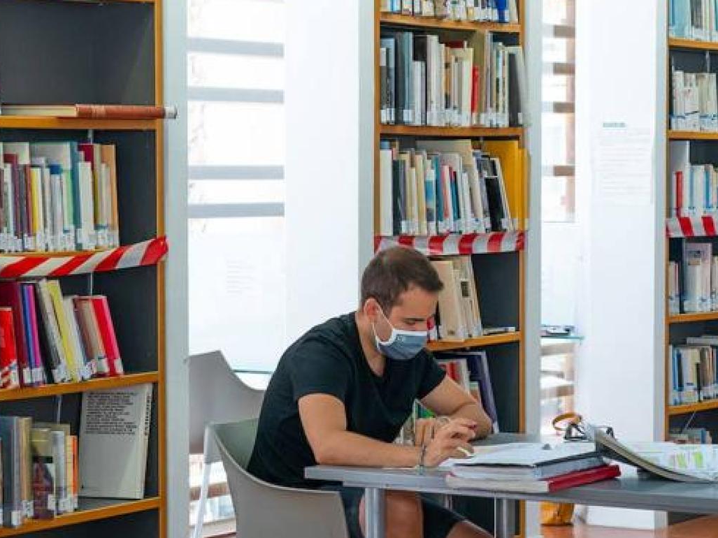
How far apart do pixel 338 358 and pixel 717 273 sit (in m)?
3.97

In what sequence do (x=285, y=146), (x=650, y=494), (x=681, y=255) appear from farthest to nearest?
(x=681, y=255), (x=285, y=146), (x=650, y=494)

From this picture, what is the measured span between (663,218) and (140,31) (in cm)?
307

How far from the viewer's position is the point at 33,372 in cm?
460

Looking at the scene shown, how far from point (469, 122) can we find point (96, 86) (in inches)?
61.1

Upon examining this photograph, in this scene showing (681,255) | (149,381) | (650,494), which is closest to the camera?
(650,494)

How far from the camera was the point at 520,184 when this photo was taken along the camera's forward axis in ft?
20.5

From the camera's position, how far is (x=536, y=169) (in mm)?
6379

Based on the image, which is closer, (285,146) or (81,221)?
(81,221)

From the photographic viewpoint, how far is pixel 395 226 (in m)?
5.79

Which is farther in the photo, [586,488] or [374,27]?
[374,27]

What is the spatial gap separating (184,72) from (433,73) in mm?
1194

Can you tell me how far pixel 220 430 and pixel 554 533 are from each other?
317cm

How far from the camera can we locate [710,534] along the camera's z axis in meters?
7.08

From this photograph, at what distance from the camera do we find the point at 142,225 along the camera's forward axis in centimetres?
500

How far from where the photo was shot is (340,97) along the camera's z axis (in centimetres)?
564

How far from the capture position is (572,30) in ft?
25.2

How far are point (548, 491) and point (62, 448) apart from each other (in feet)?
5.72

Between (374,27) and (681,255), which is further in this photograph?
(681,255)

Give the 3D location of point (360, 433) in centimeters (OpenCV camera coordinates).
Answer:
(0, 43, 419)

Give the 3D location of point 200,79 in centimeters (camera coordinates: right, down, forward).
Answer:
(-63, -75, 630)

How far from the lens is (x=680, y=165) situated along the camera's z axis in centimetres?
741

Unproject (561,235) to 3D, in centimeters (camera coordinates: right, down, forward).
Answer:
(98, -16, 769)
